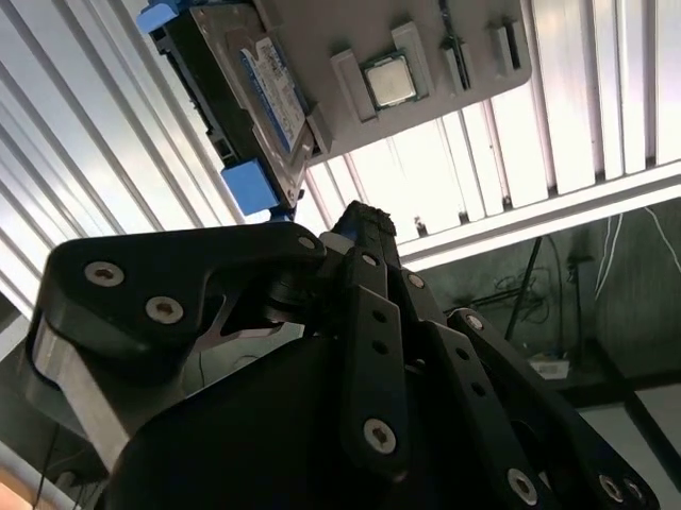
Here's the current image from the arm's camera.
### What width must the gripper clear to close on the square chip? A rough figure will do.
Around 3 centimetres

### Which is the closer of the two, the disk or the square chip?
The disk

